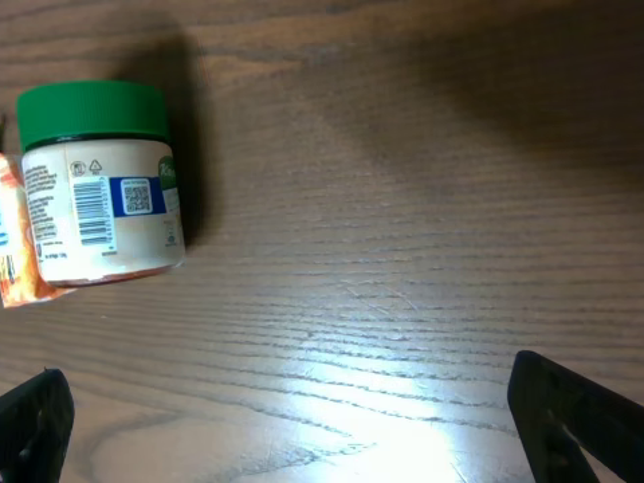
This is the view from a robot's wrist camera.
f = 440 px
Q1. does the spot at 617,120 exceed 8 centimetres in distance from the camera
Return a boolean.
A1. true

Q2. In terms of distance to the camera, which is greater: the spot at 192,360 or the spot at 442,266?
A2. the spot at 192,360

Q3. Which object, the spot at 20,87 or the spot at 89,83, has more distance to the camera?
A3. the spot at 20,87

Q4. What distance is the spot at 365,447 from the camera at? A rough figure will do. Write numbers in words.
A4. twenty-two centimetres

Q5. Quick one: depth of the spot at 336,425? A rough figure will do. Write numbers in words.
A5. twenty-two centimetres

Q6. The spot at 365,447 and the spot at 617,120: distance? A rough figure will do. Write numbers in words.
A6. eighteen centimetres

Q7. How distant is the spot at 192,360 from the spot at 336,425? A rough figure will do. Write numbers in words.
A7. nine centimetres

